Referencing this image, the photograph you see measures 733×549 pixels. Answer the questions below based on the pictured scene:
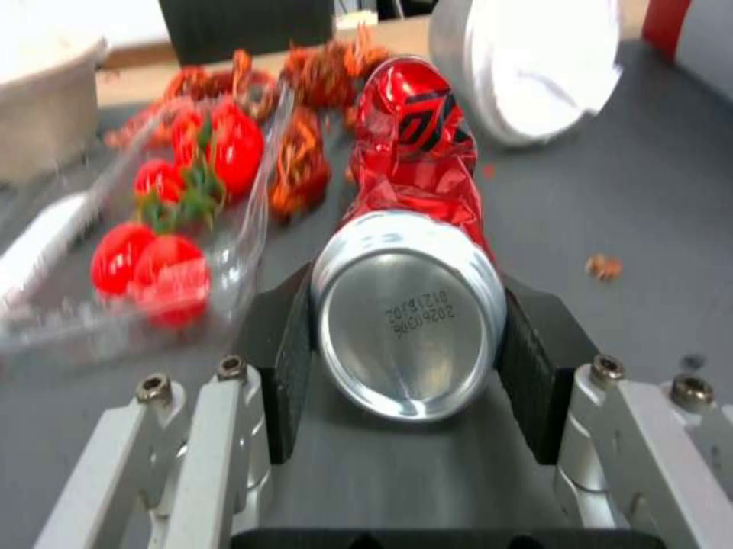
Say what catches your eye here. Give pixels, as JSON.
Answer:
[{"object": "crushed red can", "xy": [412, 191]}]

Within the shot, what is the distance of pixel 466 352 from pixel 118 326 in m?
0.135

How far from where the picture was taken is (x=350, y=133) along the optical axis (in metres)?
0.271

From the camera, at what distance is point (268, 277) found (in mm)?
173

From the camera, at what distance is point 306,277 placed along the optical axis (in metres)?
0.116

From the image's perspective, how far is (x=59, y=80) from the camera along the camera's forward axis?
0.269m

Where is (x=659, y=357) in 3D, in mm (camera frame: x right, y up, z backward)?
(94, -20, -120)

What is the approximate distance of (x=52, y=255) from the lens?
19.9 centimetres

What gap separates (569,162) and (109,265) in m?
0.234

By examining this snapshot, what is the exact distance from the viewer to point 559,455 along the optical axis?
0.089m

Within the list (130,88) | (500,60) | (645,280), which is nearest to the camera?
(645,280)

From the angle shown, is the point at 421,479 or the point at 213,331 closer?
the point at 421,479

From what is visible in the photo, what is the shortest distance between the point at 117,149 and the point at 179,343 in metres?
0.215

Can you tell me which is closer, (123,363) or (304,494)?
(304,494)

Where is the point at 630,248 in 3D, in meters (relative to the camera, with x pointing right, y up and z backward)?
(0.109, 0.009, -0.154)

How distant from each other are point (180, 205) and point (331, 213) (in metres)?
0.082

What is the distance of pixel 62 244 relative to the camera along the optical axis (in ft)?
0.675

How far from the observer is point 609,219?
0.169 metres
